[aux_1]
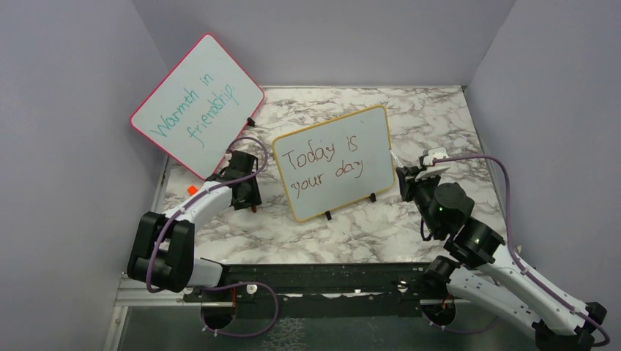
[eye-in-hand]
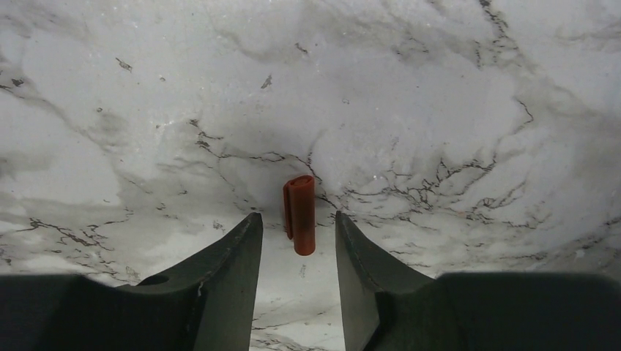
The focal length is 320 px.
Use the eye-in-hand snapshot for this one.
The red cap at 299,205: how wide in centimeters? 1.5 cm.
